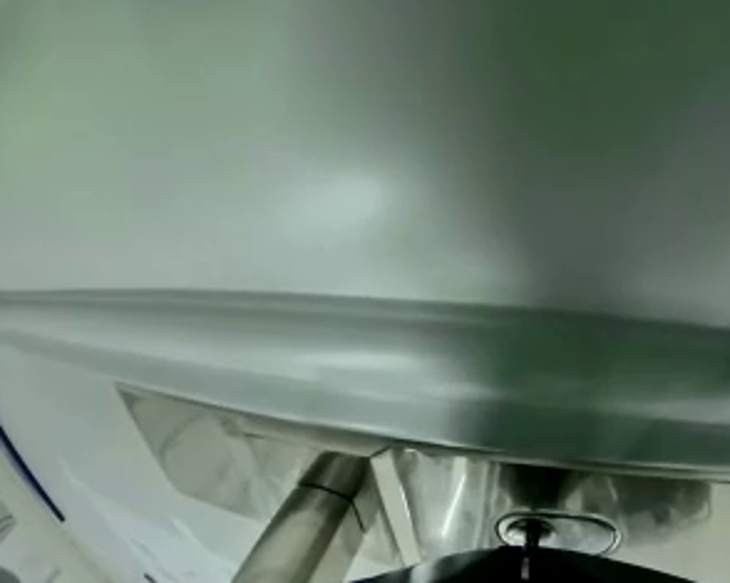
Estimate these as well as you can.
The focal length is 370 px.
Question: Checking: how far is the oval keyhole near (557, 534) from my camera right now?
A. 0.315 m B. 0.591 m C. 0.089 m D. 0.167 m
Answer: C

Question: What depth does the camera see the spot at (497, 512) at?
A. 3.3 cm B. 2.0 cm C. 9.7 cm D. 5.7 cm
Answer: C

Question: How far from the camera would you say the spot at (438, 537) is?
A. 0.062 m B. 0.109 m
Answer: B

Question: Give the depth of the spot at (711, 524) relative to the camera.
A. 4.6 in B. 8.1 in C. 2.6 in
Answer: C

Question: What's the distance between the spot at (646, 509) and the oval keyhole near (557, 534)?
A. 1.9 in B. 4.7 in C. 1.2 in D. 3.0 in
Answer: C

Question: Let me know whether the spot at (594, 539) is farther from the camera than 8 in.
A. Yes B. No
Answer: B

